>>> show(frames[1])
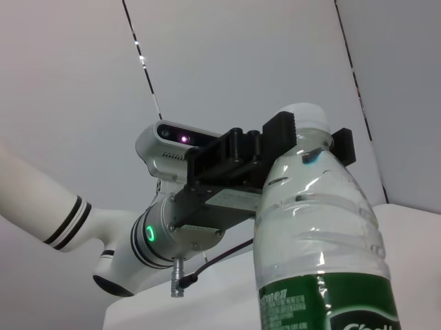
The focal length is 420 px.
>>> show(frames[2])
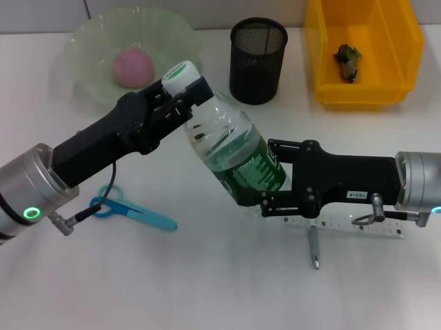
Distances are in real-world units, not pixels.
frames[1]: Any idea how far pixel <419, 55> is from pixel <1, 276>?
Measured in 3D, the distance from pixel <419, 55> to pixel <1, 276> is 81.0 cm.
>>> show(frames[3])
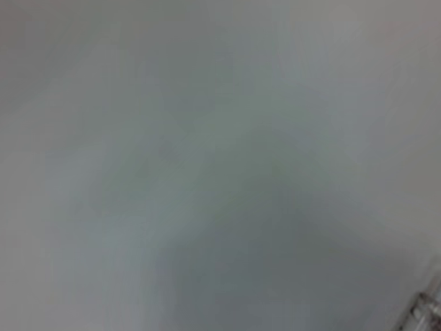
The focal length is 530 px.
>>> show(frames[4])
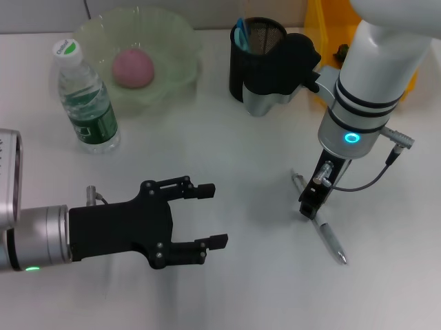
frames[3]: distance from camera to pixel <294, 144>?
Measured from the camera, pixel <294, 144> is 19.0 cm away.
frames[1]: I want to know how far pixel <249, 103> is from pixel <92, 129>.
The actual distance between pixel <249, 103> and pixel <92, 129> is close to 30.6 cm.
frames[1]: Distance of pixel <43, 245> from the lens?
The photo places pixel <43, 245> at a depth of 77.2 cm.
